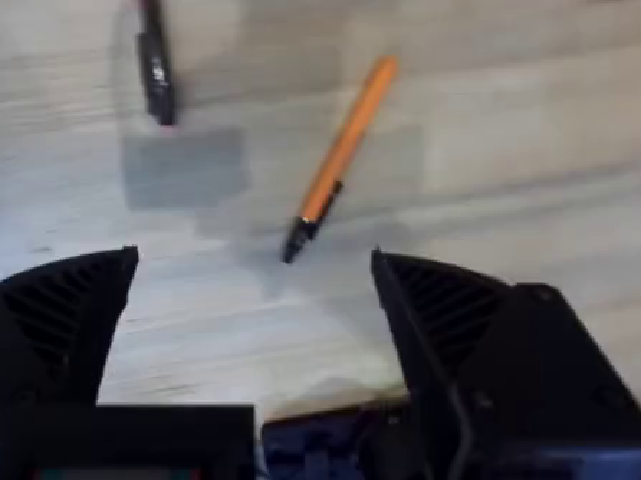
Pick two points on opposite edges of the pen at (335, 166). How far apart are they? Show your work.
Physical span ≈ 14.7 cm
Endpoints: (288, 262), (391, 56)
Span in the image = sqrt((391 - 288)^2 + (262 - 56)^2) = 230 px
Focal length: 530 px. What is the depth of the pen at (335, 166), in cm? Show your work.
Depth = focal length * physical span / span in the image = 530 * 14.7 / 230 = 33.9 cm
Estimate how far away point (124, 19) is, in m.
0.30
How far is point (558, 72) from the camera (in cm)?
34.1
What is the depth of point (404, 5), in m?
0.32
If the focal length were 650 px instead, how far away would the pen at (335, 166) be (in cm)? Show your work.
Depth = focal length * physical span / span in the image = 650 * 14.7 / 230 = 41.5 cm
